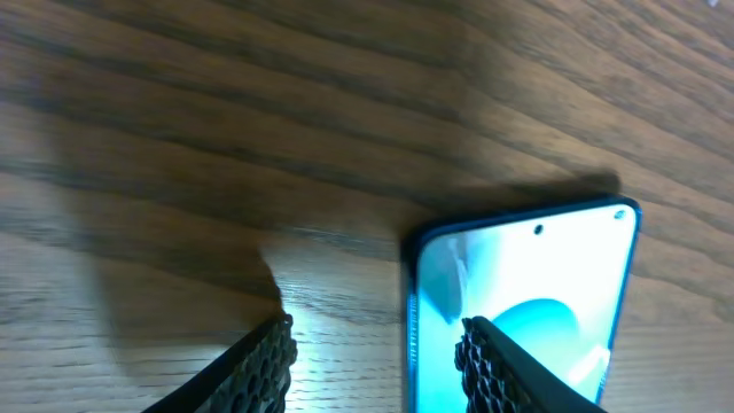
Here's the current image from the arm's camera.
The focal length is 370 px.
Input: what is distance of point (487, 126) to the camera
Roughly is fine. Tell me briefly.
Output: Depth: 0.10 metres.
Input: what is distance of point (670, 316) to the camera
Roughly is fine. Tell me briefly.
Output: Depth: 0.15 metres.
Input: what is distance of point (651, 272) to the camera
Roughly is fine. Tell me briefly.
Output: Depth: 0.14 metres.
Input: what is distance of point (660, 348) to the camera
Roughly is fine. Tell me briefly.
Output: Depth: 0.16 metres.
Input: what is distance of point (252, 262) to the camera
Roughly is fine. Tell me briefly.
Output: Depth: 0.09 metres.
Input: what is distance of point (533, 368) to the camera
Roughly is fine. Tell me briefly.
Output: Depth: 0.07 metres.
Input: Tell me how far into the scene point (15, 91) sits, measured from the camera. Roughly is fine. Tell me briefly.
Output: Roughly 0.06 metres from the viewpoint.
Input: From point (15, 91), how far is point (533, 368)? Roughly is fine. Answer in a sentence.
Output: The distance is about 0.10 metres.
